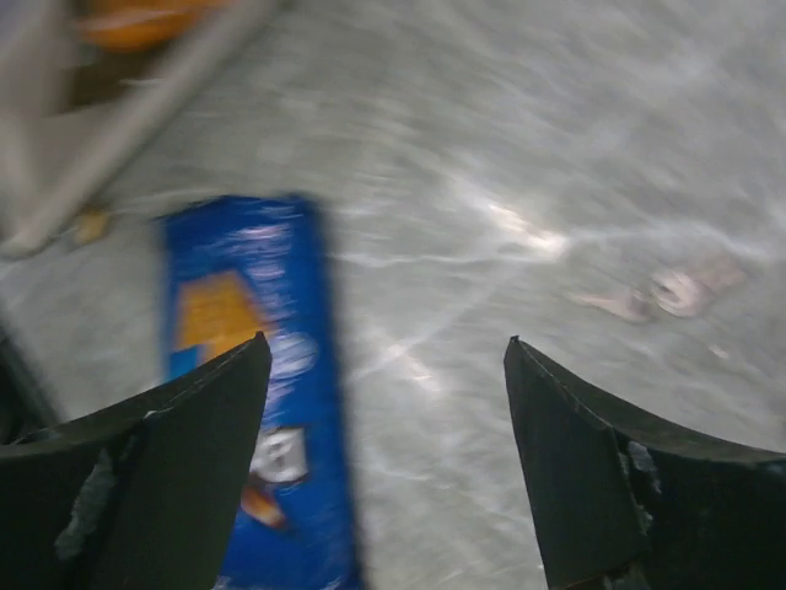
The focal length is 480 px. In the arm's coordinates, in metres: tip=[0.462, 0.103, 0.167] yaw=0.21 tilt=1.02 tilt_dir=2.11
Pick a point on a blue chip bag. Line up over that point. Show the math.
Blue chip bag: pixel (247, 271)
Going straight down, the gripper lands at: (519, 338)
Offset right in the picture: about -0.183 m
Offset up in the picture: about 0.045 m
Picture right, in the arm's axes = (cos(yaw), sin(yaw)) = (cos(0.21), sin(0.21)) = (0.978, 0.208)
Picture up, in the arm's axes = (-sin(yaw), cos(yaw)) = (-0.208, 0.978)
Move = offset right * picture right + offset up * picture up = -0.183 * (0.978, 0.208) + 0.045 * (-0.208, 0.978) = (-0.188, 0.006) m
New position = tip + move = (0.462, 0.103) + (-0.188, 0.006) = (0.274, 0.109) m
Length of the move = sqrt((-0.188)^2 + 0.006^2) = 0.188 m
Already lined up (within 0.02 m)? 0.188 >= 0.02, so no
